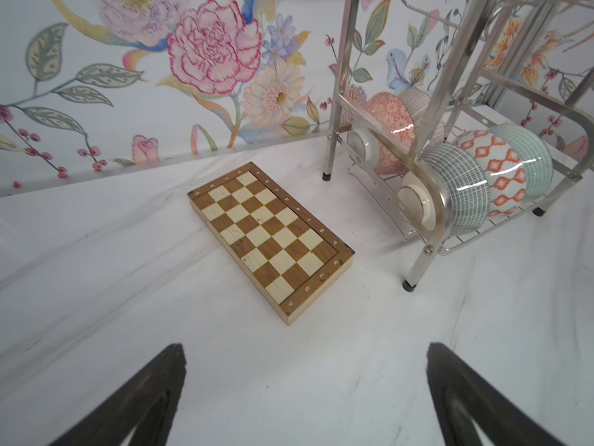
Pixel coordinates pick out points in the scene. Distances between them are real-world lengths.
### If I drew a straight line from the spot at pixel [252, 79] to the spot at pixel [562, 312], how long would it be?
0.595 metres or so.

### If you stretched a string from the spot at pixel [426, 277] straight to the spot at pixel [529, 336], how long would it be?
0.129 metres or so.

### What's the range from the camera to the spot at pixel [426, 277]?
0.349 metres from the camera.

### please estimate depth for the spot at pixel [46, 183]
It's about 0.467 metres away.

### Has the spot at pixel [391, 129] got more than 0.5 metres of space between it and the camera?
No

